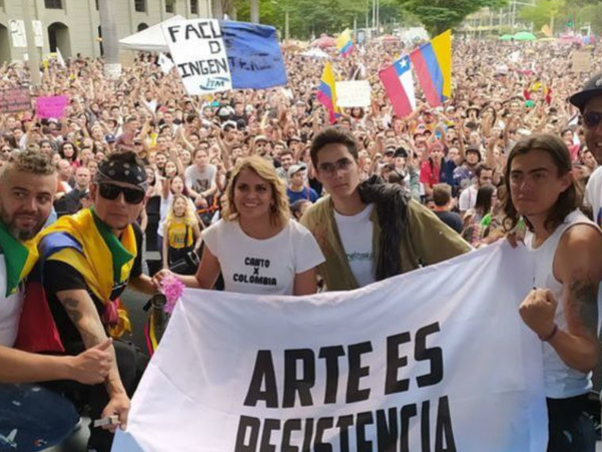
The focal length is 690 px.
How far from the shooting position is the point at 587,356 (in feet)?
7.99

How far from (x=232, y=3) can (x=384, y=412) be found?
3969 cm

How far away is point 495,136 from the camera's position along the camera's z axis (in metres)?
12.0

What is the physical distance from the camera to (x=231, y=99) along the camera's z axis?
2062 centimetres

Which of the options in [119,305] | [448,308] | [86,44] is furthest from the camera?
[86,44]

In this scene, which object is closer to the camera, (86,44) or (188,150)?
(188,150)

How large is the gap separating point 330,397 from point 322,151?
1243mm

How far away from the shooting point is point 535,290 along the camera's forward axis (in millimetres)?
2386

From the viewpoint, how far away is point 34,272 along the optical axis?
2.94m

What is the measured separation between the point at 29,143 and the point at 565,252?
36.1 feet

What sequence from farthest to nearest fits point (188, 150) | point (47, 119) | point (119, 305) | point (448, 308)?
point (47, 119)
point (188, 150)
point (119, 305)
point (448, 308)

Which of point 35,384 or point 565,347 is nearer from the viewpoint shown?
point 565,347

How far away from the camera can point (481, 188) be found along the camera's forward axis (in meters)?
7.35

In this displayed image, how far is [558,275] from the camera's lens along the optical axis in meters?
2.55

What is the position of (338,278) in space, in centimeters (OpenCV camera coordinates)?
(19, 27, 349)

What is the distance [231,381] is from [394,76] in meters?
10.3

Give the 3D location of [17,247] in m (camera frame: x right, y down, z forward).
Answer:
(-1.15, 0.09, 2.80)

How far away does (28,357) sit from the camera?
105 inches

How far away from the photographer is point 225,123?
14.0 meters

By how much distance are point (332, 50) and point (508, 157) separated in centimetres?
4191

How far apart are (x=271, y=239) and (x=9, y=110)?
451 inches

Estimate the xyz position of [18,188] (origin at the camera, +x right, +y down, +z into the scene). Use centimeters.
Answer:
(-114, -15, 279)

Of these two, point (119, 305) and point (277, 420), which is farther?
point (119, 305)
